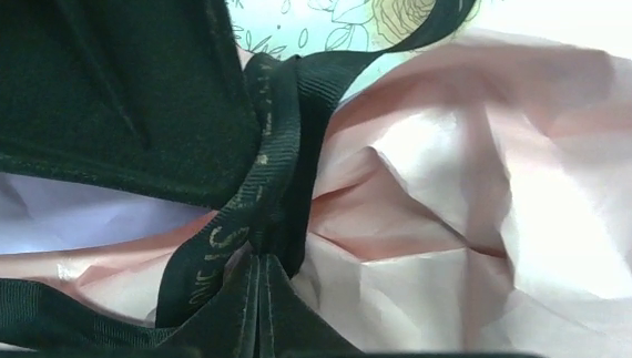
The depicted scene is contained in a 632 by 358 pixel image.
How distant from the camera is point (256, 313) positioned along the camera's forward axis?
9.6 cm

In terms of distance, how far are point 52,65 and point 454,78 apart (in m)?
0.094

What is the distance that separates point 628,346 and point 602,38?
0.308 ft

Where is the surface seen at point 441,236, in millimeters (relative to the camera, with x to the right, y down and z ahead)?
(35, 16, 137)

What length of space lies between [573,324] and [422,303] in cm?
3.7

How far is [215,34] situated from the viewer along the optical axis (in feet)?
0.280

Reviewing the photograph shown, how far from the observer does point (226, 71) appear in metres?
0.091

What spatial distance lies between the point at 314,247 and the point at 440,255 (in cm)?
3.6

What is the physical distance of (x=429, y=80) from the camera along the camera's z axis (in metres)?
0.129

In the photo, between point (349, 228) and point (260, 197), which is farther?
point (349, 228)

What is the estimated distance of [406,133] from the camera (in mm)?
129

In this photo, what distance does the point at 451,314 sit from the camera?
135 mm

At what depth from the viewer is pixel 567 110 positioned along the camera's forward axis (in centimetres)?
12.2

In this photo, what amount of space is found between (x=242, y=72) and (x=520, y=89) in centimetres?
7.2

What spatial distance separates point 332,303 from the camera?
0.470 feet

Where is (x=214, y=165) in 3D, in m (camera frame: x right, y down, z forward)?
(-0.021, -0.003, 0.098)

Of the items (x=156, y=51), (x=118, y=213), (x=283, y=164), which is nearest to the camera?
(x=156, y=51)

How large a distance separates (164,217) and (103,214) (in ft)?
0.057

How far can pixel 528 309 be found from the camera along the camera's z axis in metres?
0.116

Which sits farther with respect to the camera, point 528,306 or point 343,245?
point 343,245

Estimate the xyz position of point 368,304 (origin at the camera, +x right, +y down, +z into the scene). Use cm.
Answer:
(1.5, 3.6, 13.9)

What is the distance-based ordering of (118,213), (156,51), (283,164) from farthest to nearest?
(118,213) > (283,164) > (156,51)

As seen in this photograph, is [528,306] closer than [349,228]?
Yes
